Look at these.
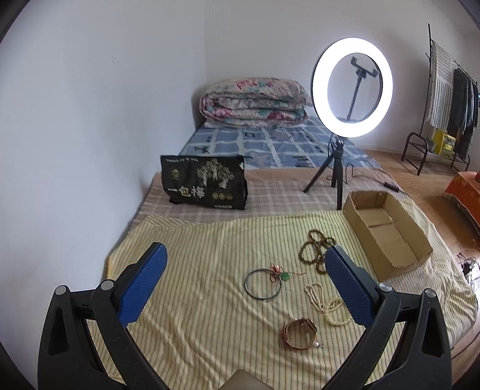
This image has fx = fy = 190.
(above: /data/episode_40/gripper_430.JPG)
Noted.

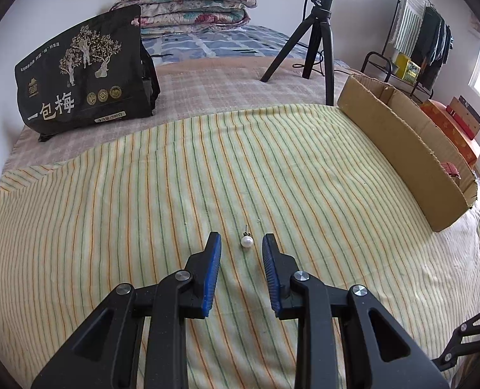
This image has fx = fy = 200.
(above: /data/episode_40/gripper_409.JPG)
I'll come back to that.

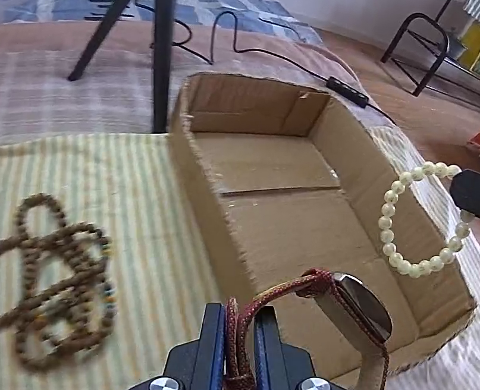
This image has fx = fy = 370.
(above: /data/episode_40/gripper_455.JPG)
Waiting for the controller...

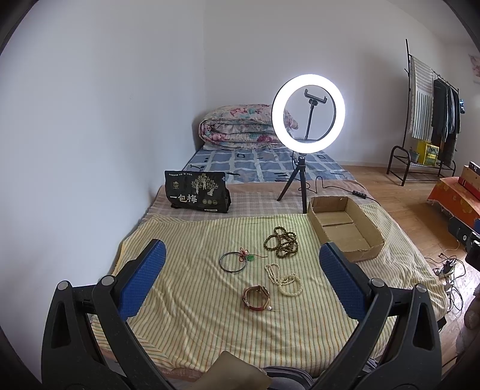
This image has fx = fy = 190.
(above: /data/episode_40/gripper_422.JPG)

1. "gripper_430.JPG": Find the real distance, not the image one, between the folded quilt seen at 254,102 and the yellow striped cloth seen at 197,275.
108.8 centimeters
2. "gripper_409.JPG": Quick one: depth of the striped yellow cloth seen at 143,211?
14.1 centimeters
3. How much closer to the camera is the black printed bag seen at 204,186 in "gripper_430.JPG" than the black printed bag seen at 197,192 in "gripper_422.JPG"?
13.8 centimeters
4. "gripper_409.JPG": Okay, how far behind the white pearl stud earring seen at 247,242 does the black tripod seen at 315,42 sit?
12.6 centimeters
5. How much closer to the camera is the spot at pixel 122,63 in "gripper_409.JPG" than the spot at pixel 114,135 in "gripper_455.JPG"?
15.1 centimeters
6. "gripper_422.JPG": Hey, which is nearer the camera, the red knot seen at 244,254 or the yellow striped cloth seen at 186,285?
The yellow striped cloth
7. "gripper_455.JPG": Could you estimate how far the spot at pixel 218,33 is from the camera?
52.7 centimeters
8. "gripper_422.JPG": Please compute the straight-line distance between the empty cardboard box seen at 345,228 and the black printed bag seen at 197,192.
52.3 centimeters
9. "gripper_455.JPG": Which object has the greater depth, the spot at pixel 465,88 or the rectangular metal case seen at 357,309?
The spot at pixel 465,88
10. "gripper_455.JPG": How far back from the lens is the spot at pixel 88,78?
36.0 centimeters
